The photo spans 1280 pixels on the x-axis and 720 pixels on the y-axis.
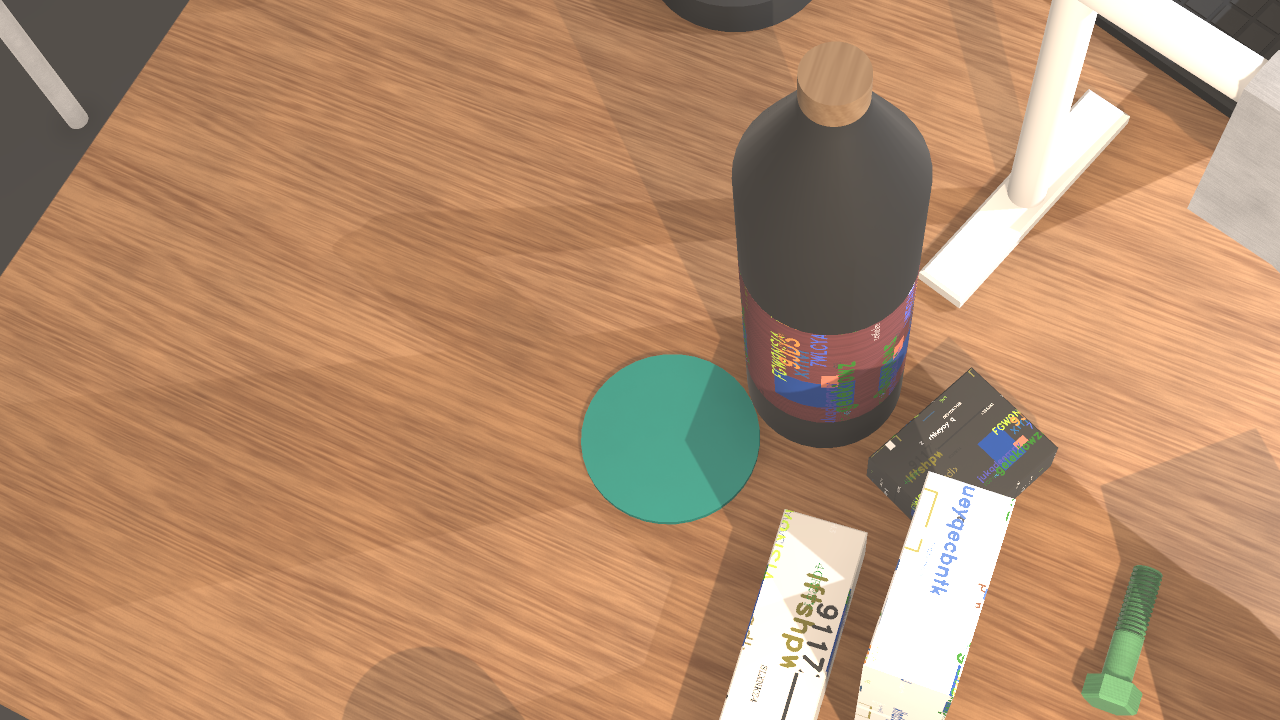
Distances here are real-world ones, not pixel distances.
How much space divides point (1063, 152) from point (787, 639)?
342 millimetres

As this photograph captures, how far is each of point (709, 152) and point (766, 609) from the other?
300mm

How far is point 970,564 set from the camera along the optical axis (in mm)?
701

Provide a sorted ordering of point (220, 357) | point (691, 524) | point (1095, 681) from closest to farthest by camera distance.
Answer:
point (1095, 681) < point (691, 524) < point (220, 357)

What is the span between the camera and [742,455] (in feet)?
3.00

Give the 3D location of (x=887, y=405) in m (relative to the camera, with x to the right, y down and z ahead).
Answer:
(0.136, 0.025, 0.895)

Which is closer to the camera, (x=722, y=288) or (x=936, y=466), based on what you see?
(x=936, y=466)

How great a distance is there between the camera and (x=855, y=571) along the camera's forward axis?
33.20 inches

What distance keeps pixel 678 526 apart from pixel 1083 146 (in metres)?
0.33

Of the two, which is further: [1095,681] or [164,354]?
[164,354]

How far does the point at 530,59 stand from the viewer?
1035 mm

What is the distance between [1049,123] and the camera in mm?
863

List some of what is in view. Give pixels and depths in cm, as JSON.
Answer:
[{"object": "bottle", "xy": [829, 250], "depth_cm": 69.8}, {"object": "coaster", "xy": [670, 439], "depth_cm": 92.0}]

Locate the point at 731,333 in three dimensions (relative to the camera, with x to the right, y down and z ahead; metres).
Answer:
(0.053, -0.015, 0.947)

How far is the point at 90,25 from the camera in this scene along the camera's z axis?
222.7 cm

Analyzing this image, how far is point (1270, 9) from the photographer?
986 mm

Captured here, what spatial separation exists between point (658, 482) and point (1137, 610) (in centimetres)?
26.3

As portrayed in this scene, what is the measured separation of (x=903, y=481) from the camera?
870 mm
